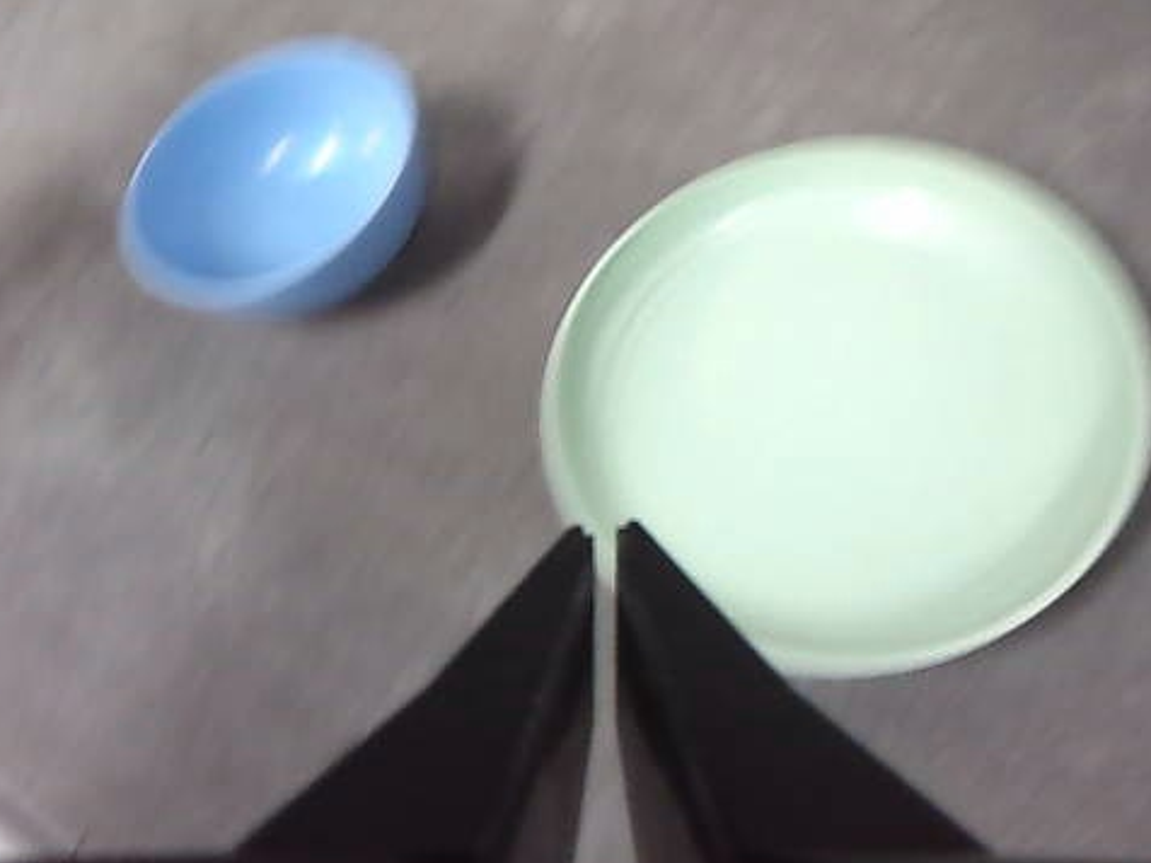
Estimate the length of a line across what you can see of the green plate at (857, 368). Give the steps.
True size ≈ 20.0 cm
Opposite edges: (601, 262), (1113, 535)
Apparent size = sqrt((1113 - 601)^2 + (535 - 262)^2) = 580 px
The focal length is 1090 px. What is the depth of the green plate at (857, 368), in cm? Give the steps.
Distance from the camera = focal length * true size / apparent size = 1090 * 20.0 / 580 = 37.6 cm
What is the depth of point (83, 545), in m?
0.45
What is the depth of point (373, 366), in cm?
46.0
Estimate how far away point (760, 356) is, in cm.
40.7
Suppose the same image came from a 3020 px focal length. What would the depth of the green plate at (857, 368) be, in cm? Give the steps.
Distance from the camera = focal length * true size / apparent size = 3020 * 20.0 / 580 = 104.1 cm
